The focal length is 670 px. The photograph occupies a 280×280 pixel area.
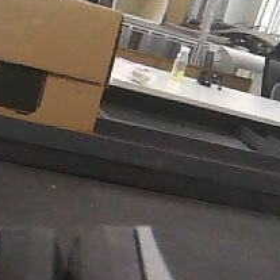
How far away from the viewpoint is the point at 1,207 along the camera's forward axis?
930 mm

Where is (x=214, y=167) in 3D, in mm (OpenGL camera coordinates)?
(138, -50, -1301)

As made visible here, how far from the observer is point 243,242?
3.774 ft

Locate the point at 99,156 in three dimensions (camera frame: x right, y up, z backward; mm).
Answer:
(-74, -29, -1202)

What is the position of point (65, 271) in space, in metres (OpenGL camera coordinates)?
(-0.011, -0.020, -0.101)

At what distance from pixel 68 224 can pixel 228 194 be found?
0.471 meters

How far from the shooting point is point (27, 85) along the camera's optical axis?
1.145m

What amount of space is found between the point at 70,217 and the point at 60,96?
27.0 cm

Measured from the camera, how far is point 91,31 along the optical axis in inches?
45.96

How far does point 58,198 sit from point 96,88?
9.40 inches

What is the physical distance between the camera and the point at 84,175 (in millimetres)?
1194

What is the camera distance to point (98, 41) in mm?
1177

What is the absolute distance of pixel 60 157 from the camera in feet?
3.832

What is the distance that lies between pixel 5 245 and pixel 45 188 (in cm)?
97.3

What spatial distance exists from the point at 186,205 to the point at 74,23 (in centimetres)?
38.3

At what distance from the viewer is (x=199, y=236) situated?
1.104 meters

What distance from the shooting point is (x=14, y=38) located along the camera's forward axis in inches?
43.63
